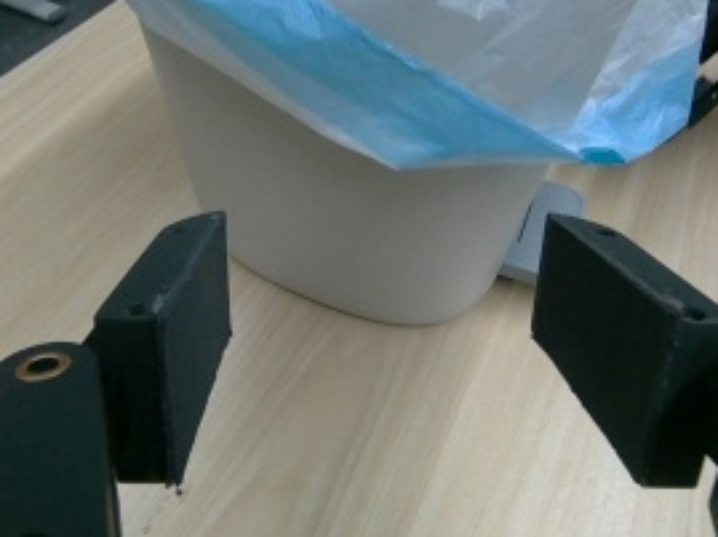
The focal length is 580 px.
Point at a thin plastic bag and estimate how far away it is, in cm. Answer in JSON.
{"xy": [465, 28], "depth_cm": 14.2}
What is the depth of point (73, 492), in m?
0.049
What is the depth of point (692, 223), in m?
0.348
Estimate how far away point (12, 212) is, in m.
0.359
